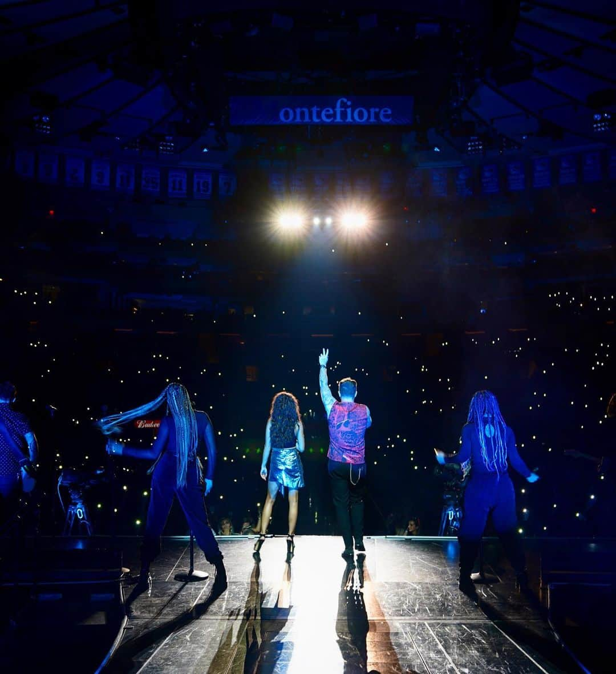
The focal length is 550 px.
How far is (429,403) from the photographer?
1252 cm

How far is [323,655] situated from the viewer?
152 inches

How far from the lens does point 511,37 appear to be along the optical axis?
7.45 metres

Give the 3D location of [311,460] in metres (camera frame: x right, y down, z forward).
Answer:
(0.07, 2.69, 12.03)

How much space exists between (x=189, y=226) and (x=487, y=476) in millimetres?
16482

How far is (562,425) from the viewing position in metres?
11.5

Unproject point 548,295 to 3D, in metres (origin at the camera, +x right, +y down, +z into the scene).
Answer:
(6.07, -1.04, 13.99)

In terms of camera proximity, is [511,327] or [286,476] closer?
[286,476]

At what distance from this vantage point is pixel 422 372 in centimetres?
1284

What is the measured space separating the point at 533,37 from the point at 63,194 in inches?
571

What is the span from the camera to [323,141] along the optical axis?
36.6 ft

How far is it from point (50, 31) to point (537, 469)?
11579 millimetres

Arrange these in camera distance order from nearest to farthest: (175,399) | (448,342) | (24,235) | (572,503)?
1. (175,399)
2. (572,503)
3. (448,342)
4. (24,235)

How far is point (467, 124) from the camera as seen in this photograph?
1185cm

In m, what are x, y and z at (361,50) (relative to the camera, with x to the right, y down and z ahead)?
(0.86, -4.57, 8.86)

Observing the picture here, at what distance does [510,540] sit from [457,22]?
670 centimetres

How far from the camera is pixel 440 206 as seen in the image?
18734mm

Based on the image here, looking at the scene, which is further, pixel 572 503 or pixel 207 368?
pixel 207 368

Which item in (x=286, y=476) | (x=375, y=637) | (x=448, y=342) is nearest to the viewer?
(x=375, y=637)

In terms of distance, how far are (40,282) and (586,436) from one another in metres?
13.6

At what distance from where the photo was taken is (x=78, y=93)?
1412 centimetres

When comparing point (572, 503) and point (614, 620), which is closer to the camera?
point (614, 620)

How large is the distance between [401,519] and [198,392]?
5.71 m
